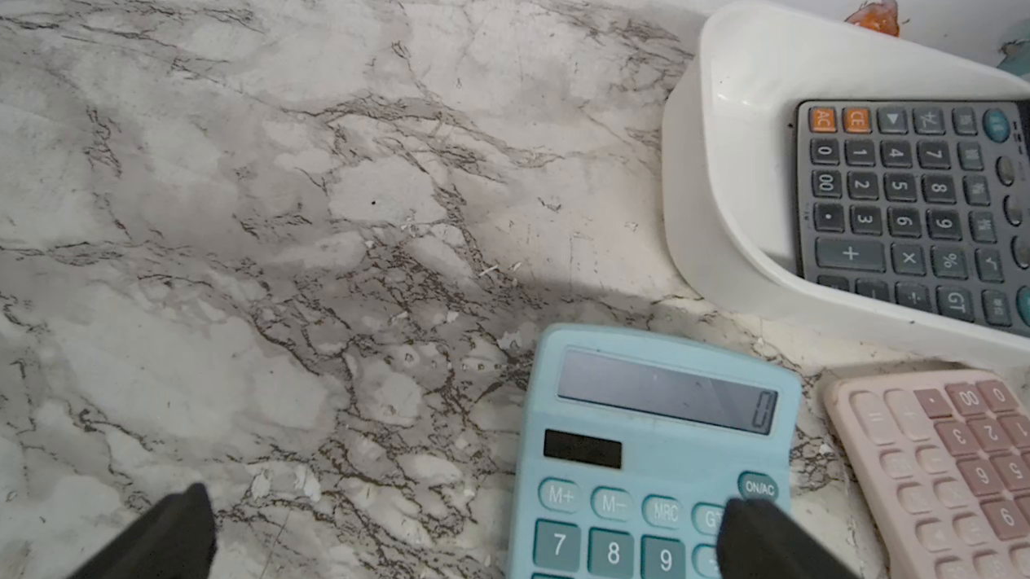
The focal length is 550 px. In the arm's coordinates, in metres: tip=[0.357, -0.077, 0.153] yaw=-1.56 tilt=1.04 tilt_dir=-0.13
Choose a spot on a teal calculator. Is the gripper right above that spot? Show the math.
Teal calculator: pixel (639, 525)
Going straight down, the gripper lands at: (380, 550)
Offset right in the image ≈ 0.099 m
Offset up in the image ≈ 0.008 m
Image right, in the arm's axes = (cos(yaw), sin(yaw)) = (cos(-1.56), sin(-1.56)) = (0.011, -1.000)
Image up, in the arm's axes = (-sin(yaw), cos(yaw)) = (1.000, 0.011)
Move = offset right × image right + offset up × image up = 0.099 × (0.011, -1.000) + 0.008 × (1.000, 0.011) = (0.009, -0.099) m
Goal = tip + move = (0.357, -0.077) + (0.009, -0.099) = (0.366, -0.176) m
Distance to move = √(0.009² + (-0.099)²) = 0.099 m
Lined up (within 0.02 m)? 0.099 ≥ 0.02, so no
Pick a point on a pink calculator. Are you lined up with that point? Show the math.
Pink calculator: pixel (995, 518)
Going straight down, the gripper lands at: (380, 550)
Offset right in the image ≈ 0.282 m
Offset up in the image ≈ 0.013 m
Image right, in the arm's axes = (cos(yaw), sin(yaw)) = (cos(-1.56), sin(-1.56)) = (0.011, -1.000)
Image up, in the arm's axes = (-sin(yaw), cos(yaw)) = (1.000, 0.011)
Move = offset right × image right + offset up × image up = 0.282 × (0.011, -1.000) + 0.013 × (1.000, 0.011) = (0.016, -0.282) m
Goal = tip + move = (0.357, -0.077) + (0.016, -0.282) = (0.373, -0.359) m
Distance to move = √(0.016² + (-0.282)²) = 0.282 m
Lined up (within 0.02 m)? 0.282 ≥ 0.02, so no
